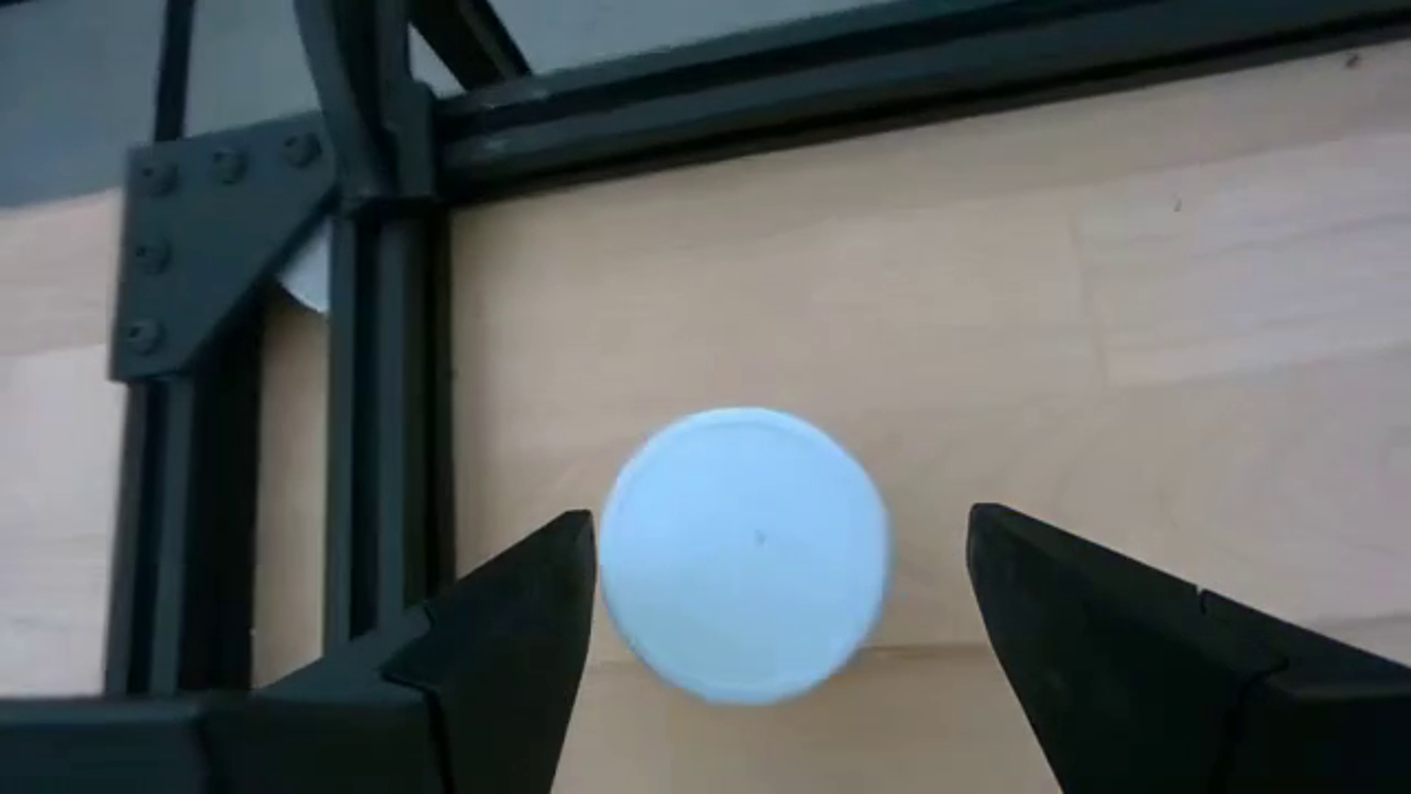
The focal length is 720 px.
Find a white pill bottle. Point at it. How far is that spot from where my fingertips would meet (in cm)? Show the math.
Where the fingertips would meet: at (777, 529), depth ≈ 11.0 cm
White pill bottle: at (746, 552), depth ≈ 8.8 cm
Forward = object depth − fingertip depth = 8.8 − 11.0 = -2.2 cm
Right of the fingertips ≈ -0.6 cm
Down from the fingertips ≈ -0.1 cm
Straight-line distance = √(forward² + right² + down²) = √((-2.2)² + (-0.6)² + (-0.1)²) = 2.3 cm
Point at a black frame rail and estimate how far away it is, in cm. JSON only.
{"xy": [375, 442], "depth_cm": 16.3}
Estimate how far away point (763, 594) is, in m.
0.087
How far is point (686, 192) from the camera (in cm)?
17.7
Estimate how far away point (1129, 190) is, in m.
0.157
